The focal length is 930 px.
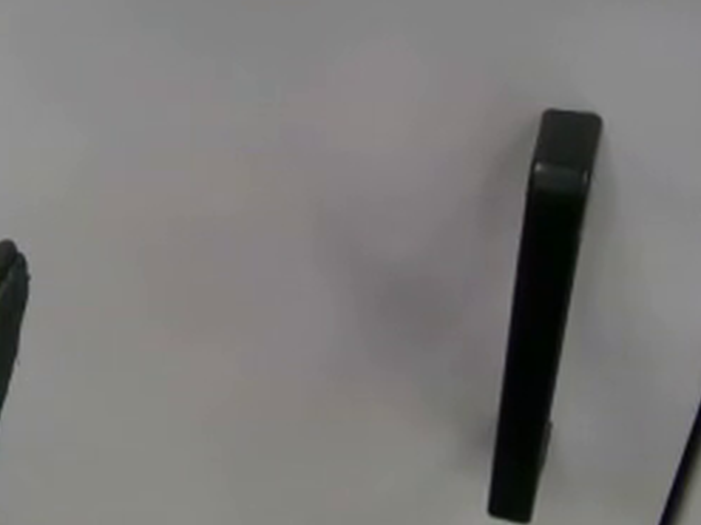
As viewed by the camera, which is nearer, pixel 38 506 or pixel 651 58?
pixel 651 58

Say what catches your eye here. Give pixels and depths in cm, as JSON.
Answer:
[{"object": "black handle", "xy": [546, 319], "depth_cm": 18.4}]

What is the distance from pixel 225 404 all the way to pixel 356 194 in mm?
90

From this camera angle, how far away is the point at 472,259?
21.4cm

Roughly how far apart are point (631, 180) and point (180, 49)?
100 millimetres

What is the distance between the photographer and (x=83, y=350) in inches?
10.79

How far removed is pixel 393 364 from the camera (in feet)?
0.79

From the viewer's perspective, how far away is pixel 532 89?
184mm

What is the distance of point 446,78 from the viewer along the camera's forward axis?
188mm

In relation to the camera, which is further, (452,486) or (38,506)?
(38,506)

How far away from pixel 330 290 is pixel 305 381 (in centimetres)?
3.5

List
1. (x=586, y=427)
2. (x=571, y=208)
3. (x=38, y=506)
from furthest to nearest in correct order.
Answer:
(x=38, y=506), (x=586, y=427), (x=571, y=208)

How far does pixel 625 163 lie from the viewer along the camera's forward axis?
7.40 inches

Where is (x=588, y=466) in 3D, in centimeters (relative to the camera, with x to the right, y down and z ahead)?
(6.2, 5.4, 24.1)

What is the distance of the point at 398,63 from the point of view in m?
0.19

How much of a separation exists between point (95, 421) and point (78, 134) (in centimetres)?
10.9

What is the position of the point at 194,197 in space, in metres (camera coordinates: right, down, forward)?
(-0.039, -0.016, 0.226)

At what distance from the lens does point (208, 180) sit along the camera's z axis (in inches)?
8.71
